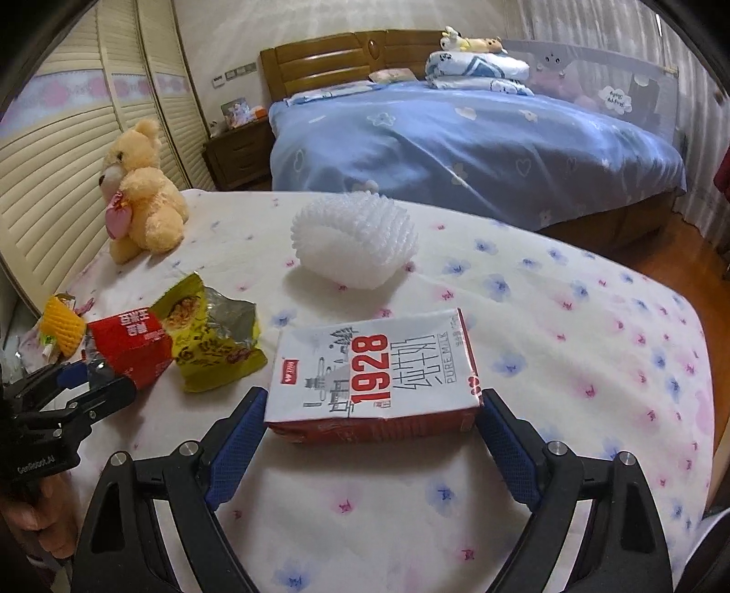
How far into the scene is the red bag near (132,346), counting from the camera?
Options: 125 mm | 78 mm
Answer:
125 mm
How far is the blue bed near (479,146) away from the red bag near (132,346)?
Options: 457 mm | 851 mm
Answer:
457 mm
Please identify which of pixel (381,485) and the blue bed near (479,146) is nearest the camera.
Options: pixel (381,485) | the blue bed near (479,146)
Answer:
pixel (381,485)
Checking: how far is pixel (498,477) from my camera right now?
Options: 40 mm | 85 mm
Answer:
85 mm
